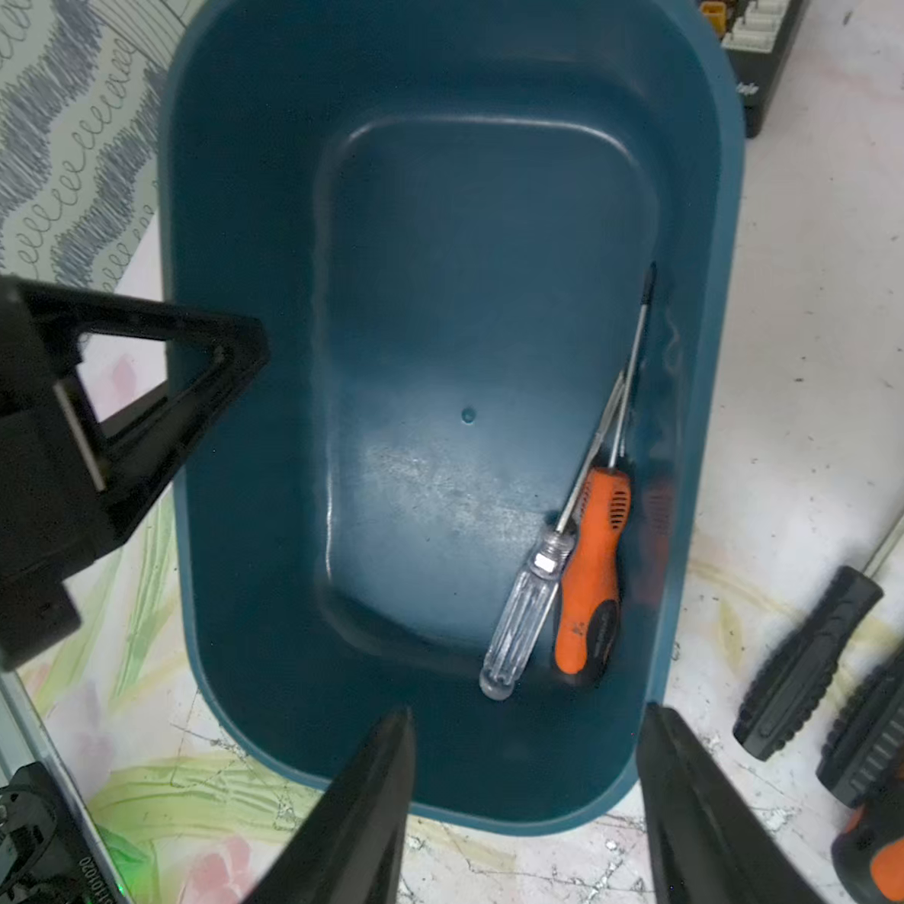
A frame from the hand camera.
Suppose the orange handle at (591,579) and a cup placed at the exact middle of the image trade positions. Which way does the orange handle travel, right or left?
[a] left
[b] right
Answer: a
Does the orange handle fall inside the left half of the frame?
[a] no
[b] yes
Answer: a
